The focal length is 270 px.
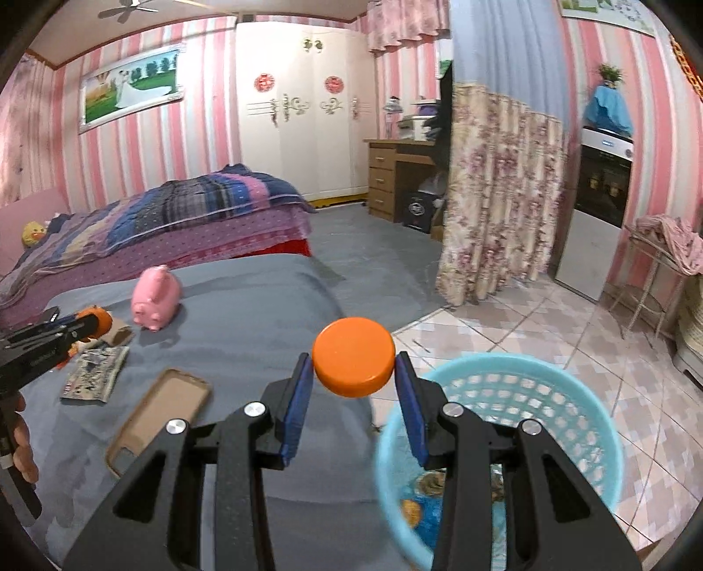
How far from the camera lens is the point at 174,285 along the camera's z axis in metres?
0.337

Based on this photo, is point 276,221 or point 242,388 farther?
point 276,221

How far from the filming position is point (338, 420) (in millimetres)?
224

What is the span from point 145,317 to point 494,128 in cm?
114.2

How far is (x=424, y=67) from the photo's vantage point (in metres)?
1.932

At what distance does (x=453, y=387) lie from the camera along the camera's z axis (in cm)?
27.2

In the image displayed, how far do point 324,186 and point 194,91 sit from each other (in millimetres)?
1952

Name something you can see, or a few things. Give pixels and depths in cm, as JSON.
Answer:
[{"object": "blue basket", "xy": [571, 395], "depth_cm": 21.1}, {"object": "smooth orange cap", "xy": [353, 357], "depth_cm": 11.9}]

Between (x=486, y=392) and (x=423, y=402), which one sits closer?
(x=423, y=402)

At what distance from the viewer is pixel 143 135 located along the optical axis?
75.12 inches

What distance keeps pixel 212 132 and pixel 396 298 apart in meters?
2.733

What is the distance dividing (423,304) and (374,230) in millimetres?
1095

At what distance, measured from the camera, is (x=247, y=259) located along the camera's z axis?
19.16 inches

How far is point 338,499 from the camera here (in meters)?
0.157

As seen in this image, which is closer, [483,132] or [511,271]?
[483,132]

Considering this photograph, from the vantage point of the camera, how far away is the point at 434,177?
2.031 metres

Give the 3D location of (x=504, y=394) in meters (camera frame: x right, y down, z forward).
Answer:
(0.189, 0.132, 0.280)

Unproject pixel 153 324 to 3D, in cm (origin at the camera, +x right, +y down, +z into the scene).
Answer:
(-28.6, 5.2, 31.0)
